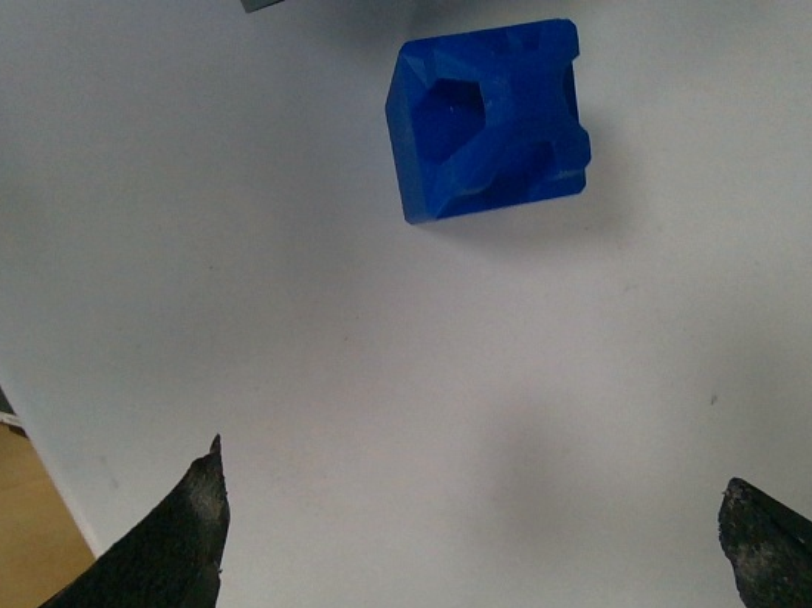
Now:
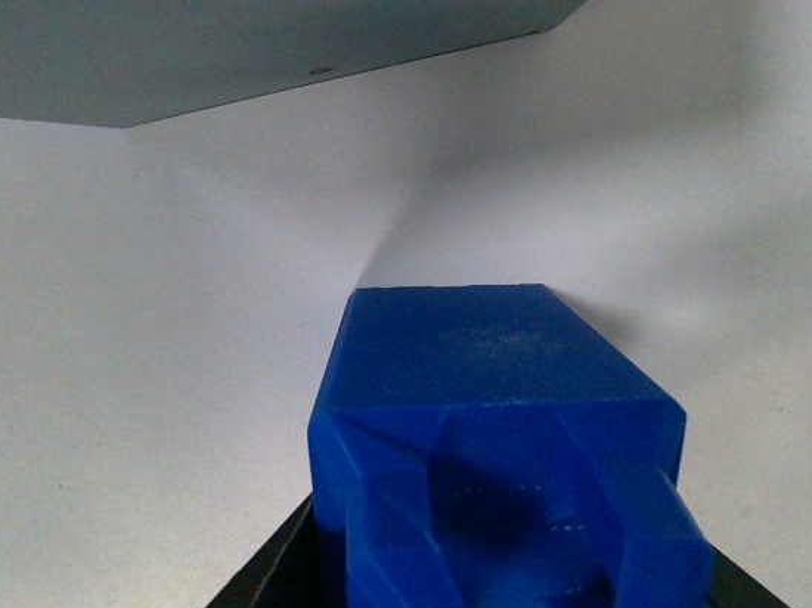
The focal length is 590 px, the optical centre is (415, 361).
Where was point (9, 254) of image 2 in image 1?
[171, 116]
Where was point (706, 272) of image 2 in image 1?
[592, 88]
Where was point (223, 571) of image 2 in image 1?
[320, 335]
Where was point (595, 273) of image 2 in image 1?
hidden
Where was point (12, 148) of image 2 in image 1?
[172, 48]
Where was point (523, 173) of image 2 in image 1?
hidden
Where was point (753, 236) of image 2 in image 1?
[614, 63]
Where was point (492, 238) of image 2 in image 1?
hidden
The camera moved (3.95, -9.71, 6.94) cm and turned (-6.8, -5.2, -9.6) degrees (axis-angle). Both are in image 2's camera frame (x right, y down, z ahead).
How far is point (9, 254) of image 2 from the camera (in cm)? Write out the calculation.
In image 1: (171, 116)
Lens distortion: small
Corrected for the turn = (171, 116) rotated by (6.8, 5.2, 9.6) degrees = (269, 4)
Shift in x = 269 - 9 = 260 px
Pixels from centre = 269 - 415 = -146 px
Depth = (focal length * move right - pixels from centre * move ahead) / shift = (590 * 3.95 - (-146) * 6.94) / 260 = (2330.5 - (-1013.24)) / 260 = 3343.74 / 260 = 12.9 cm
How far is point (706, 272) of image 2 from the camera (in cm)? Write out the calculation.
In image 1: (592, 88)
Lens distortion: small
Corrected for the turn = (592, 88) rotated by (6.8, 5.2, 9.6) degrees = (720, 28)
Shift in y = 28 - 272 = -244 px
Pixels from centre = 28 - 361 = -333 px
Depth = (focal length * move down - pixels from centre * move ahead) / shift = (590 * (-9.71) - (-333) * 6.94) / (-244) = (-5728.9 - (-2311.02)) / (-244) = -3417.88 / (-244) = 14.0 cm
